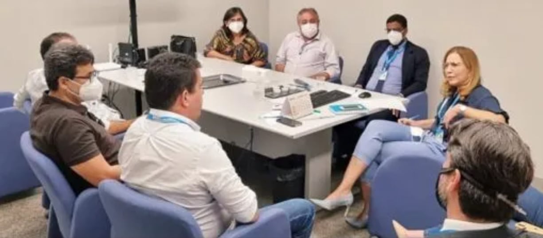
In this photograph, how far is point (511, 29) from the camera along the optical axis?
368 centimetres

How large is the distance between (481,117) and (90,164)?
6.22 feet

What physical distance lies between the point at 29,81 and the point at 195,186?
5.68ft

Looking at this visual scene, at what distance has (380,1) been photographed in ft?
14.7

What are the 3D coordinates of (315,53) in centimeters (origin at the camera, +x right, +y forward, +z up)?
(38, 438, 57)

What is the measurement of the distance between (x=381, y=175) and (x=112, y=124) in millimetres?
1572

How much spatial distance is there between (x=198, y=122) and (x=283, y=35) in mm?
2046

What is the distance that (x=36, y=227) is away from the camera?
2980 mm

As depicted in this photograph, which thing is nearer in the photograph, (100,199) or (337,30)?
(100,199)

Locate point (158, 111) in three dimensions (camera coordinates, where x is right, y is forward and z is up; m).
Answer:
(-0.40, 1.78, 0.03)

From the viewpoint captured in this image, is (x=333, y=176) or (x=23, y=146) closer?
(x=23, y=146)

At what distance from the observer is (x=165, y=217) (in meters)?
1.52

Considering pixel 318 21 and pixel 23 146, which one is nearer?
pixel 23 146

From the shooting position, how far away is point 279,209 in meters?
1.90

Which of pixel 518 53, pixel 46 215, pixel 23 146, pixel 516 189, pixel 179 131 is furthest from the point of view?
pixel 518 53

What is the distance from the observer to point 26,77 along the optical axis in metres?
3.97

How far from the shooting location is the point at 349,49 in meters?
4.85

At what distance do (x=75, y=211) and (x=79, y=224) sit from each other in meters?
0.06

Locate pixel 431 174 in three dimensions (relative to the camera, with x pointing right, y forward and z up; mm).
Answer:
(702, 2232, -245)

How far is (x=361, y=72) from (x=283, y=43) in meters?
0.82

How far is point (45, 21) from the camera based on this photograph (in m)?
4.10

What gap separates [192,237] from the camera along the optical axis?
1.53 meters

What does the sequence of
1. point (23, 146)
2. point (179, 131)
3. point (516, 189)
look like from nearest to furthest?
point (516, 189) < point (179, 131) < point (23, 146)
